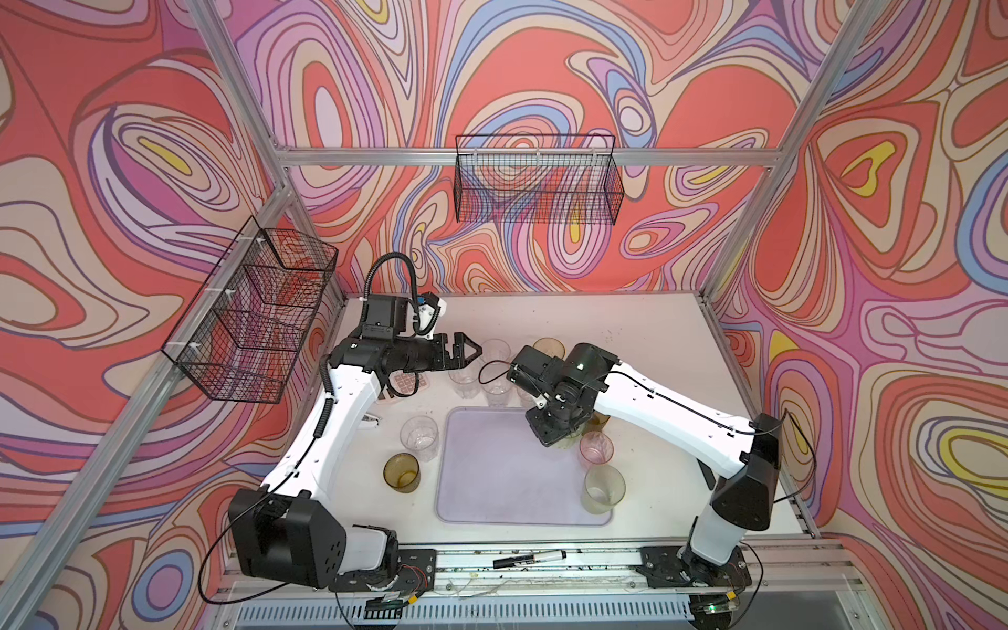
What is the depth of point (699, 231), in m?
1.104
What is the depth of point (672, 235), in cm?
111.3
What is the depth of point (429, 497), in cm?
84.3
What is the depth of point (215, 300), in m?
0.694
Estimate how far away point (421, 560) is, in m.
0.757
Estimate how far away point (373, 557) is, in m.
0.622
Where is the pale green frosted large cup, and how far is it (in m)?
(604, 486), 0.837 m
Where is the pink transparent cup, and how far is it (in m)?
(597, 447), 0.891 m
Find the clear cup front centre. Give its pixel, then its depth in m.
(514, 494), 0.841 m
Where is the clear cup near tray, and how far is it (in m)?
(420, 434), 0.916 m
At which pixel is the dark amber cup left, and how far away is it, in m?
(402, 472), 0.857 m
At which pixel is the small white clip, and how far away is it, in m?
(370, 422), 0.935 m
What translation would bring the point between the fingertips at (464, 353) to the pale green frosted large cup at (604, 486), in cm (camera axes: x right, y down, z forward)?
29.8, 29.4, 5.2
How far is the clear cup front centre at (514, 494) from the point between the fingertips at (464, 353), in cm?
33.4
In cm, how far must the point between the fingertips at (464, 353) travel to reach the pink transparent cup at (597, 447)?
38.6
